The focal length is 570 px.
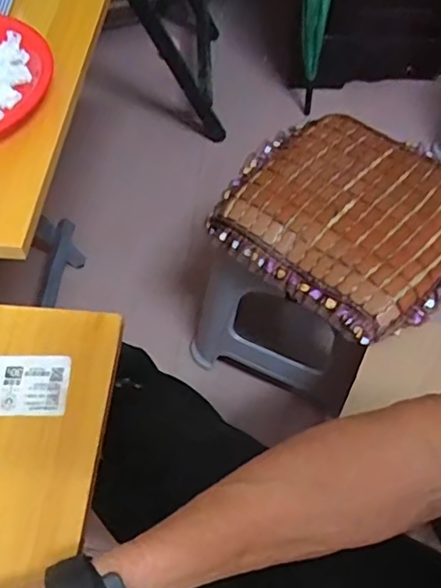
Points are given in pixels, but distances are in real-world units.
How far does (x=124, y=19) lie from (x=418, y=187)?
2.676 feet

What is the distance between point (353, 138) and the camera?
0.791m

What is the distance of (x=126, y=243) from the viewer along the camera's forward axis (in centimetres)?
106.5

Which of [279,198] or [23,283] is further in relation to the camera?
[23,283]

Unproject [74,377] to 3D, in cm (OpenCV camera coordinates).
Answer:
(-10.3, 5.9, 39.2)

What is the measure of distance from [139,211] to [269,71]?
1.759 feet

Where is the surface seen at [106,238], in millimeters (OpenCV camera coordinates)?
(-210, -99, 1057)

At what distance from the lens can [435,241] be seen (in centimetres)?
70.4

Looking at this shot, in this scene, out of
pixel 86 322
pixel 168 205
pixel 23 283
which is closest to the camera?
pixel 86 322

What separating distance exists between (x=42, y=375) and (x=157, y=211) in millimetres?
748

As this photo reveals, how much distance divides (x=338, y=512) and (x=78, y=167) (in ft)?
3.100

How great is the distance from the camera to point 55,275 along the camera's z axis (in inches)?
38.74

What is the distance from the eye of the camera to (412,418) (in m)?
0.296

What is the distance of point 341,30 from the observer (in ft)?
4.268

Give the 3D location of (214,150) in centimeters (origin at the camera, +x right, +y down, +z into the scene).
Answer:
(-1.6, -29.2, 125.2)

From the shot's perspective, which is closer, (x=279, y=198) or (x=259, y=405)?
(x=279, y=198)

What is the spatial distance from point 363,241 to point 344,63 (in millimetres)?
851

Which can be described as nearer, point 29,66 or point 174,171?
point 29,66

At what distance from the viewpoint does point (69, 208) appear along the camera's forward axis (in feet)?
3.486

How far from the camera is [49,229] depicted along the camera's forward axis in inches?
38.38

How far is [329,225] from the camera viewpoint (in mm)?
714

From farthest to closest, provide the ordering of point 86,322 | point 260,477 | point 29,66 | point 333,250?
point 333,250 → point 29,66 → point 86,322 → point 260,477

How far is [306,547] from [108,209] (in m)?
0.883
